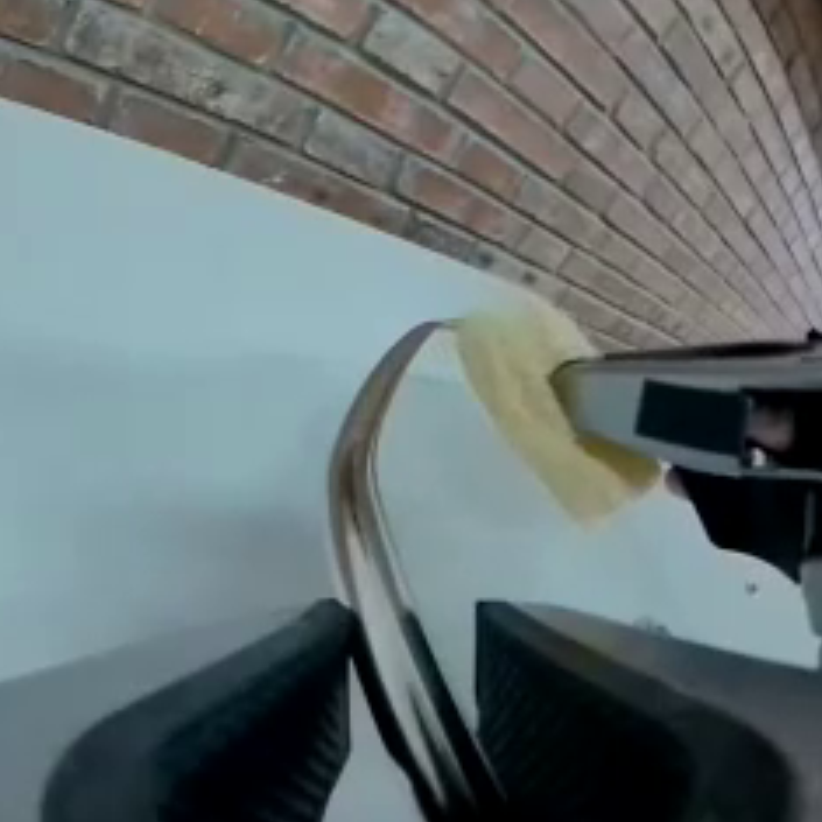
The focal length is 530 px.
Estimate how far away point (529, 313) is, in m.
0.217
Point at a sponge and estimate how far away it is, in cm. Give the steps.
Pixel: (515, 348)
Edge pixels: (495, 314), (623, 506)
Span in the image = sqrt((623 - 495)^2 + (506 - 314)^2) = 231 px
True span: about 9.1 cm
Distance = focal length * true span / span in the image = 530 * 9.1 / 231 = 20.9 cm
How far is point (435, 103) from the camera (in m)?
0.568
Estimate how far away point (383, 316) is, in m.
0.371
